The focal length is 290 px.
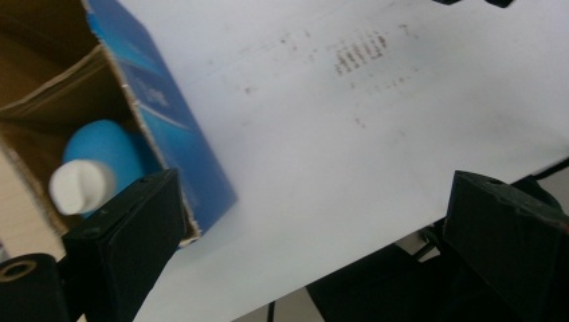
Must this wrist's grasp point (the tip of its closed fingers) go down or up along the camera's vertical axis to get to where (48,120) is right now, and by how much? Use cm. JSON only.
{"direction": "up", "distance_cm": 4.3}

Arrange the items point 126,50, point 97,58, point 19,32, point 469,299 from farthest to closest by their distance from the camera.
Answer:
point 469,299 > point 19,32 > point 126,50 > point 97,58

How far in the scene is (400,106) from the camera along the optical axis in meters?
0.371

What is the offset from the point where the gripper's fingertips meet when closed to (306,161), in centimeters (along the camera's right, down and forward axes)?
(1.8, -0.7, 26.0)

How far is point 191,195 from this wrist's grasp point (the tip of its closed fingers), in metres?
0.140

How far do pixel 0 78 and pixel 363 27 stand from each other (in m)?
0.367

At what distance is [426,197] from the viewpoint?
37.8cm

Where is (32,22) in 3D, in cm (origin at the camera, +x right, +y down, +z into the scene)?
(-23.4, -12.9, 26.8)

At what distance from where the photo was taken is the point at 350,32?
1.201 ft

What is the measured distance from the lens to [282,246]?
379 millimetres

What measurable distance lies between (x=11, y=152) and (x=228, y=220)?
226 millimetres

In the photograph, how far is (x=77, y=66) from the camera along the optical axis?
0.204 m

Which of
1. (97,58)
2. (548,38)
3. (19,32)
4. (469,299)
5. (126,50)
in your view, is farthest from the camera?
(469,299)

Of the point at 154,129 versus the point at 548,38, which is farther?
the point at 548,38

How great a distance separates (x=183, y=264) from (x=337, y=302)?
0.242 metres

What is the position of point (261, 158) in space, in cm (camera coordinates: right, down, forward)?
(-3.0, -0.3, 37.2)

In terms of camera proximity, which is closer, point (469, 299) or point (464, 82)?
point (464, 82)

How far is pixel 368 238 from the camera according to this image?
380mm

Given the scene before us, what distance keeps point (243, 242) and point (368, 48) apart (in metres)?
0.294

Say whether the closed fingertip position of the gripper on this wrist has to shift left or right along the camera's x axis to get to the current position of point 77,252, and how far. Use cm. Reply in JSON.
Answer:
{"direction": "left", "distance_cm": 5.2}

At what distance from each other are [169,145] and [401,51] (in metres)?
0.303

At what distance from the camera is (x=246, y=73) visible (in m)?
0.367

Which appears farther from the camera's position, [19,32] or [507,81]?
[507,81]

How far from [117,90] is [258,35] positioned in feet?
0.591

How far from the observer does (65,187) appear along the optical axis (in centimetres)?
16.9

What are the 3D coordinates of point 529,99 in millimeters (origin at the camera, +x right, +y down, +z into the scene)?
(315, -79, 372)

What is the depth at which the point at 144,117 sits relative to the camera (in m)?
0.208
